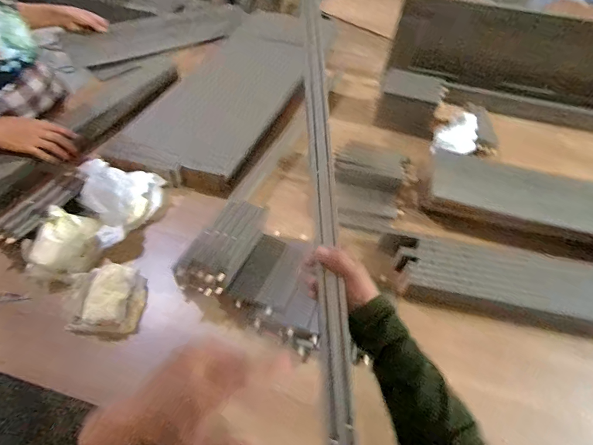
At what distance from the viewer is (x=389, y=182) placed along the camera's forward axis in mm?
814

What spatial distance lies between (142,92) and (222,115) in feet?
0.837

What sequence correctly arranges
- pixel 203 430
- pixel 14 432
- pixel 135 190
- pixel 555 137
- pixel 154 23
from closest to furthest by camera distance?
pixel 203 430 → pixel 14 432 → pixel 135 190 → pixel 555 137 → pixel 154 23

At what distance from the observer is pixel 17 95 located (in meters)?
0.805

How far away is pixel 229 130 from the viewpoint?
2.931ft

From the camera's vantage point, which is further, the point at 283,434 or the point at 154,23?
the point at 154,23

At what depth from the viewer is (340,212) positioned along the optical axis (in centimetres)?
79.6

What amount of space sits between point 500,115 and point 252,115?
88.3 cm

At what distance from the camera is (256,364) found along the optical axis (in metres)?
0.560

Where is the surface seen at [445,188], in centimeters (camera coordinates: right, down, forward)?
(39.3, -8.9, 89.7)

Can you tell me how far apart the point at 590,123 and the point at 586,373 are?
34.62 inches

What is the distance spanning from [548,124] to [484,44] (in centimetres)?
36.0

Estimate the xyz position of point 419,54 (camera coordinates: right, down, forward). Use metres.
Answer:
(0.410, -0.558, 1.132)

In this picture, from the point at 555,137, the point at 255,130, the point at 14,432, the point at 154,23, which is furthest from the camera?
the point at 154,23

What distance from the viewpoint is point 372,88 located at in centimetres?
108.1

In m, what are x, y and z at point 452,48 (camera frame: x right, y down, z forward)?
(0.513, -0.572, 1.117)

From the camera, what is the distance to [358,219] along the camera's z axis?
78.3 cm

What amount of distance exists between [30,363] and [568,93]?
5.118ft

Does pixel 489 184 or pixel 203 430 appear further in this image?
pixel 489 184

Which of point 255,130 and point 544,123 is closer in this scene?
point 255,130

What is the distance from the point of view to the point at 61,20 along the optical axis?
1.042 m

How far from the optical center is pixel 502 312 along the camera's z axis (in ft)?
2.358

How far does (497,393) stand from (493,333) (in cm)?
11.5
